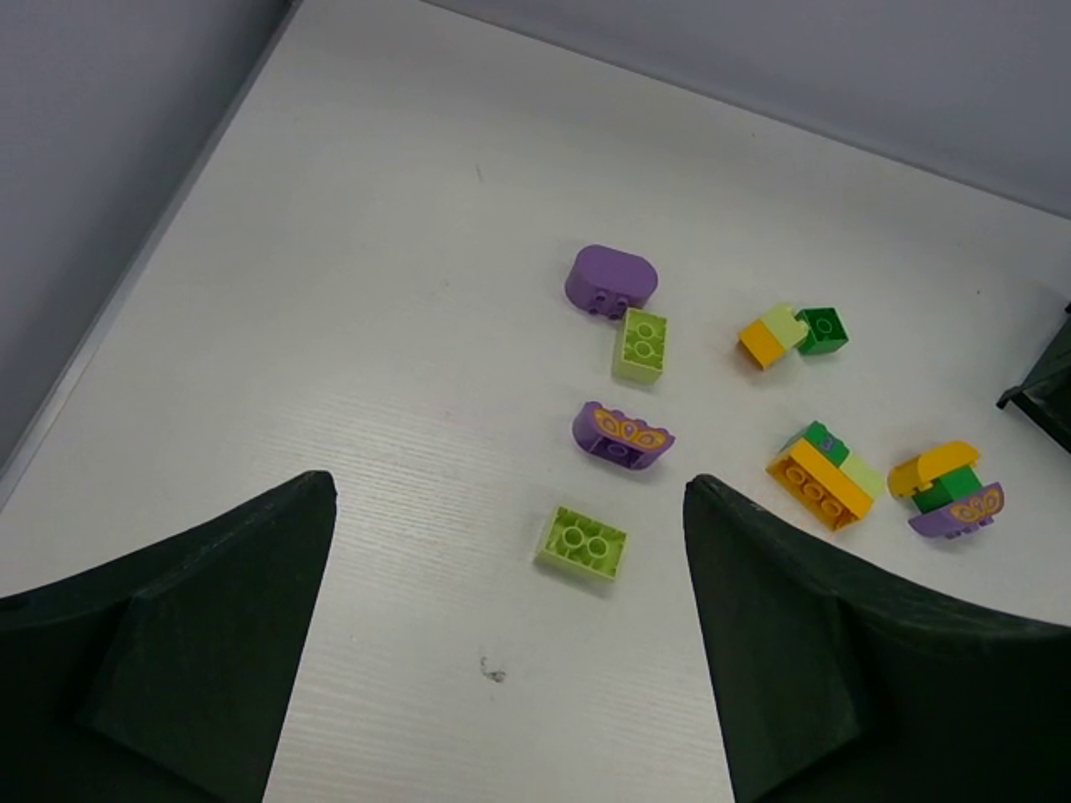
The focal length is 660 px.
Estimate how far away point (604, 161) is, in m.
0.564
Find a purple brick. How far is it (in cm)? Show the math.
Location: (623, 432)
Edge pixels: (574, 420), (659, 454)
Apparent size = √((659 - 574)² + (454 - 420)²) = 92 px
Physical size ≈ 5.9 cm
Depth = focal length · physical size / apparent size = 660 · 5.9 / 92 = 42.3 cm
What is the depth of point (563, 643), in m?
0.384
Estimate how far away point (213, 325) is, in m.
0.423
